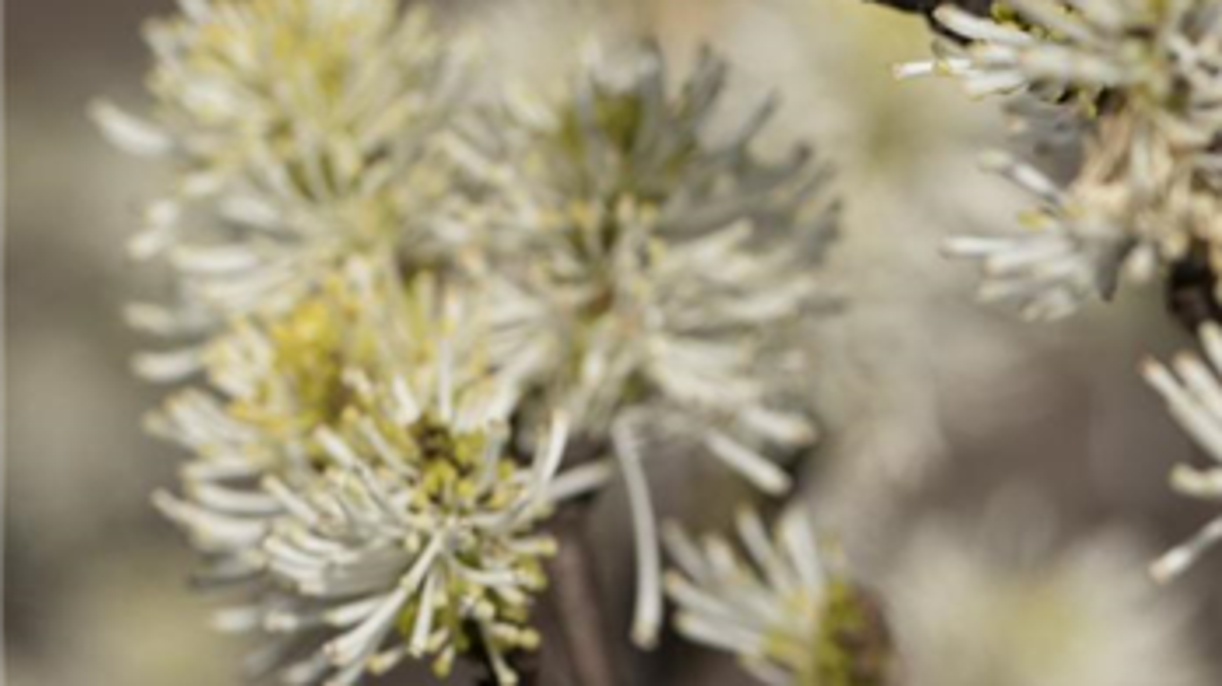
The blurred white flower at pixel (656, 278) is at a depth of 0.35 m.
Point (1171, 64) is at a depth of 0.30 m.
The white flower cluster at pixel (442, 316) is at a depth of 0.34 m.
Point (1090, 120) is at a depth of 0.30 m.
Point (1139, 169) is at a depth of 0.30 m.
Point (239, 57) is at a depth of 0.36 m.
